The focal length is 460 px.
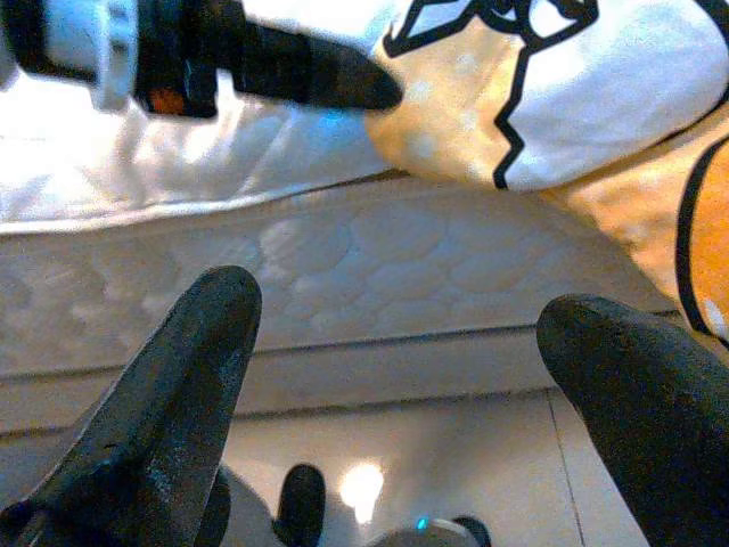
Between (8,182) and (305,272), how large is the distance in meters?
0.20

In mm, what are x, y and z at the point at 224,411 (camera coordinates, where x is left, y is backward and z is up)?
(24, -80, -25)

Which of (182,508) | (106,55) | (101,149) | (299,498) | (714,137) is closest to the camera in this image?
(182,508)

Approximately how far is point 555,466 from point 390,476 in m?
0.23

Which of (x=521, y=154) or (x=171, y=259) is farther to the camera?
(x=171, y=259)

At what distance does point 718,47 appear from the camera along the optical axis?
180 mm

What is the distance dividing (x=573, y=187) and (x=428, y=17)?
0.379 ft

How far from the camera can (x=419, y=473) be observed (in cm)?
65.0

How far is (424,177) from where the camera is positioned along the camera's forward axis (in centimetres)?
26.2

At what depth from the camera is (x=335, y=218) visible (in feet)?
0.99

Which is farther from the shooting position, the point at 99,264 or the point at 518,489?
the point at 518,489

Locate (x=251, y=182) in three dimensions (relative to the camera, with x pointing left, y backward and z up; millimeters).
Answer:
(68, -276, 53)

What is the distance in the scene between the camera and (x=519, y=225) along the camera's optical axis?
0.31 m

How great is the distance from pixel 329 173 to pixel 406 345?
0.810 ft

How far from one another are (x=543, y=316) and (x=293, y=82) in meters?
0.14

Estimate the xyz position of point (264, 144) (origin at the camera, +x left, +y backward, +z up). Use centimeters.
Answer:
(5.6, -26.1, 7.2)

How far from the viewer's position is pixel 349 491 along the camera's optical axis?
2.166 feet

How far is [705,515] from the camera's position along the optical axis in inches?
2.45

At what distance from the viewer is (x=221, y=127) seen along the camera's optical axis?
0.850ft

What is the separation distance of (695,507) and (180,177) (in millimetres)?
275

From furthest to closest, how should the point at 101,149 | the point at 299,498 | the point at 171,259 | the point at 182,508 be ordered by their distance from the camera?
the point at 299,498 → the point at 171,259 → the point at 101,149 → the point at 182,508

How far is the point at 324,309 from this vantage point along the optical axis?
0.40 meters

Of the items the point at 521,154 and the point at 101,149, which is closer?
the point at 521,154
